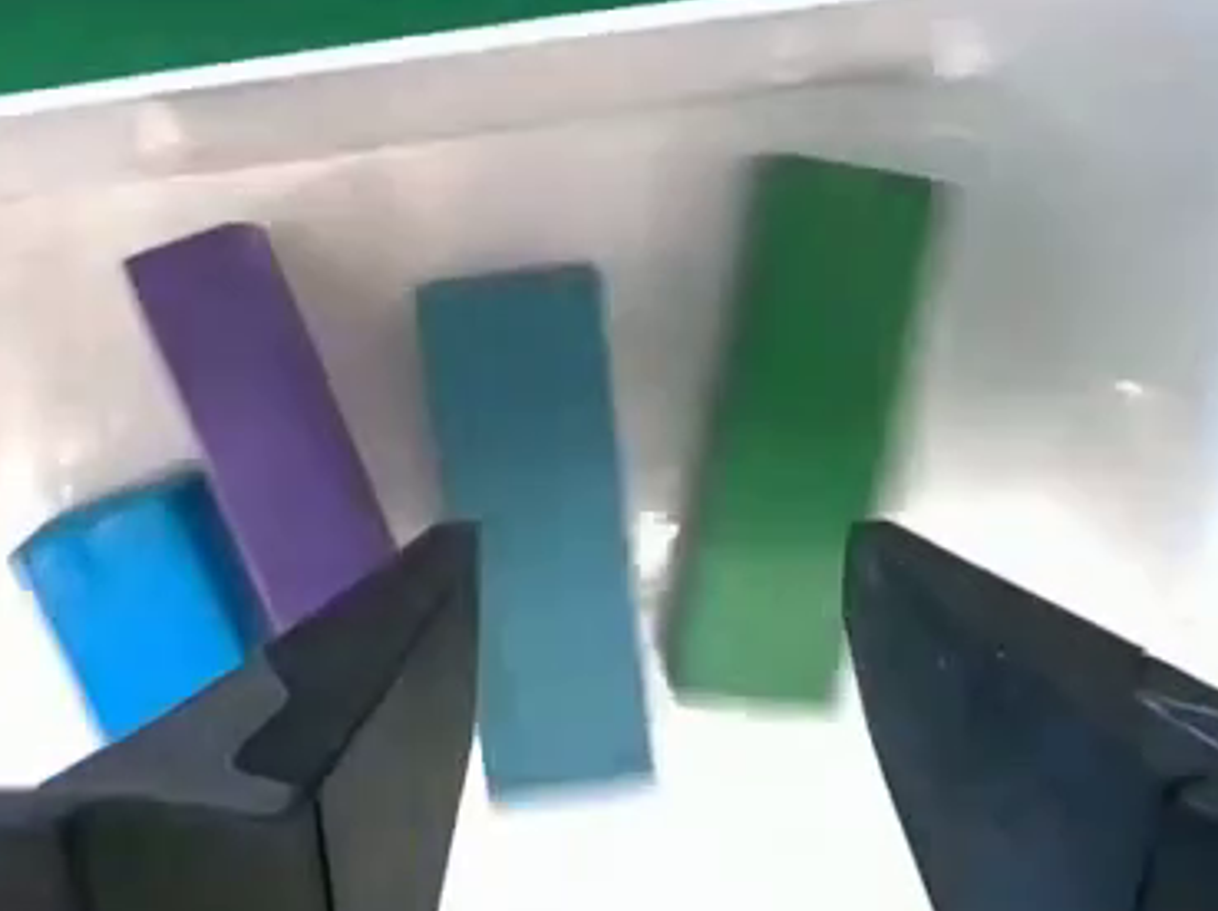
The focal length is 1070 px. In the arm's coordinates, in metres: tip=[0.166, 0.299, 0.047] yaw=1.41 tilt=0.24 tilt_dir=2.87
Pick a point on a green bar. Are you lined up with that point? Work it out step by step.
Green bar: pixel (793, 420)
Spot straight below the gripper: (638, 486)
Error right in the picture ≈ 0.021 m
Error up in the picture ≈ 0.008 m
Picture right, in the arm's axes = (cos(yaw), sin(yaw)) = (cos(1.41), sin(1.41)) = (0.160, 0.987)
Picture up, in the arm's axes = (-sin(yaw), cos(yaw)) = (-0.987, 0.160)
Move = error right × picture right + error up × picture up = 0.021 × (0.160, 0.987) + 0.008 × (-0.987, 0.160) = (-0.005, 0.022) m
Goal = tip + move = (0.166, 0.299) + (-0.005, 0.022) = (0.161, 0.321) m
Length of the move = √((-0.005)² + 0.022²) = 0.023 m
Lined up (within 0.02 m)? 0.023 ≥ 0.02, so no
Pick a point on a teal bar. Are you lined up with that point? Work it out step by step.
Teal bar: pixel (536, 559)
Spot straight below the gripper: (638, 486)
Error right in the picture ≈ -0.015 m
Error up in the picture ≈ -0.009 m
Picture right, in the arm's axes = (cos(yaw), sin(yaw)) = (cos(1.41), sin(1.41)) = (0.160, 0.987)
Picture up, in the arm's axes = (-sin(yaw), cos(yaw)) = (-0.987, 0.160)
Move = error right × picture right + error up × picture up = -0.015 × (0.160, 0.987) + (-0.009) × (-0.987, 0.160) = (0.006, -0.016) m
Goal = tip + move = (0.166, 0.299) + (0.006, -0.016) = (0.172, 0.283) m
Length of the move = √(0.006² + (-0.016)²) = 0.017 m
Lined up (within 0.02 m)? 0.017 < 0.02, so yes
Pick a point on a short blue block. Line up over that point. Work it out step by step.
Short blue block: pixel (136, 602)
Spot straight below the gripper: (638, 486)
Error right in the picture ≈ -0.069 m
Error up in the picture ≈ -0.014 m
Picture right, in the arm's axes = (cos(yaw), sin(yaw)) = (cos(1.41), sin(1.41)) = (0.160, 0.987)
Picture up, in the arm's axes = (-sin(yaw), cos(yaw)) = (-0.987, 0.160)
Move = error right × picture right + error up × picture up = -0.069 × (0.160, 0.987) + (-0.014) × (-0.987, 0.160) = (0.003, -0.070) m
Goal = tip + move = (0.166, 0.299) + (0.003, -0.070) = (0.169, 0.229) m
Length of the move = √(0.003² + (-0.070)²) = 0.070 m
Lined up to begin with (within 0.02 m)? 0.070 ≥ 0.02, so no
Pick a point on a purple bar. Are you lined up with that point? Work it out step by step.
Purple bar: pixel (259, 420)
Spot straight below the gripper: (638, 486)
Error right in the picture ≈ -0.048 m
Error up in the picture ≈ 0.011 m
Picture right, in the arm's axes = (cos(yaw), sin(yaw)) = (cos(1.41), sin(1.41)) = (0.160, 0.987)
Picture up, in the arm's axes = (-sin(yaw), cos(yaw)) = (-0.987, 0.160)
Move = error right × picture right + error up × picture up = -0.048 × (0.160, 0.987) + 0.011 × (-0.987, 0.160) = (-0.019, -0.046) m
Goal = tip + move = (0.166, 0.299) + (-0.019, -0.046) = (0.147, 0.253) m
Length of the move = √((-0.019)² + (-0.046)²) = 0.050 m
Lined up (within 0.02 m)? 0.050 ≥ 0.02, so no
